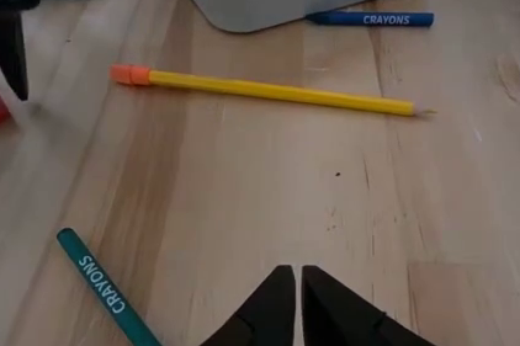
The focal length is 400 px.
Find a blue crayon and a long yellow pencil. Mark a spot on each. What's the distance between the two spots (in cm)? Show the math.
Blue crayon: pixel (348, 19), depth ≈ 27.4 cm
Long yellow pencil: pixel (130, 74), depth ≈ 23.4 cm
Difference across the image ≈ 14.6 cm
Depth difference = 27.4 − 23.4 = 4.0 cm
Total distance = √(difference across the image² + depth difference²) = √(14.6² + 4.0²) = 15.1 cm
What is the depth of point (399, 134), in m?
0.221
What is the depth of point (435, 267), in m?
0.178
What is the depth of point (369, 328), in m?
0.070
